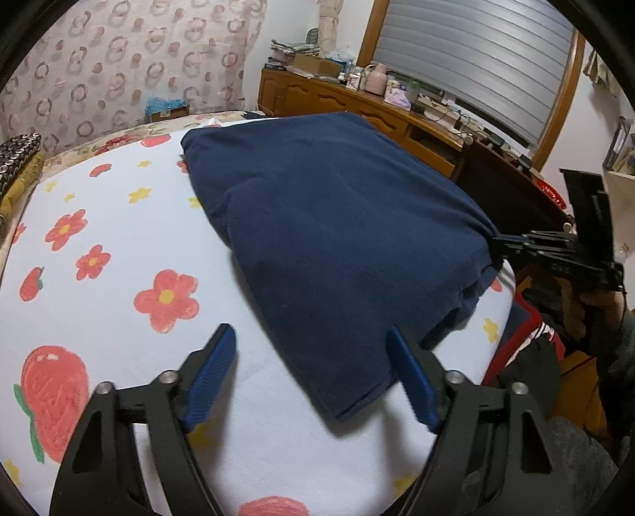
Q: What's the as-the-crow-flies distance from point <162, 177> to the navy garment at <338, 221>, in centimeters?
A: roughly 19.3 cm
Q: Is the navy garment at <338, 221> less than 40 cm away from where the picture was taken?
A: yes
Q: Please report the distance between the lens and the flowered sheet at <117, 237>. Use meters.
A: roughly 0.148 m
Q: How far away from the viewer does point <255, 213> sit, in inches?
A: roughly 6.2 in
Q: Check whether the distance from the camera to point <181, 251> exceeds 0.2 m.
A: no
